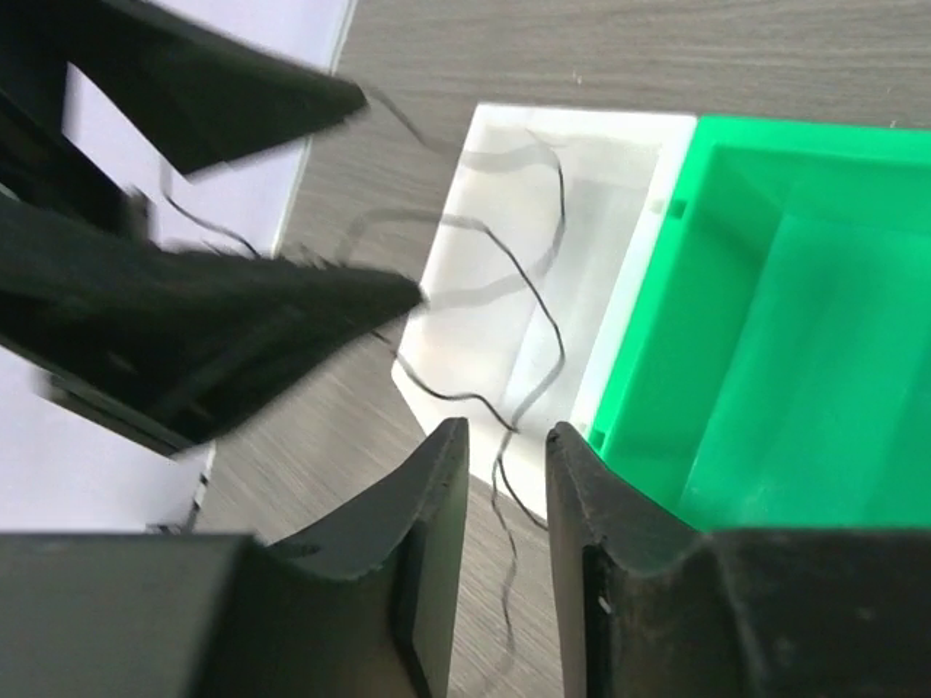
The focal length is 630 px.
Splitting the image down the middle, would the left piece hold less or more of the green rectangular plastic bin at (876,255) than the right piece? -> less
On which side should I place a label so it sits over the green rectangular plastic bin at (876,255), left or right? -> right
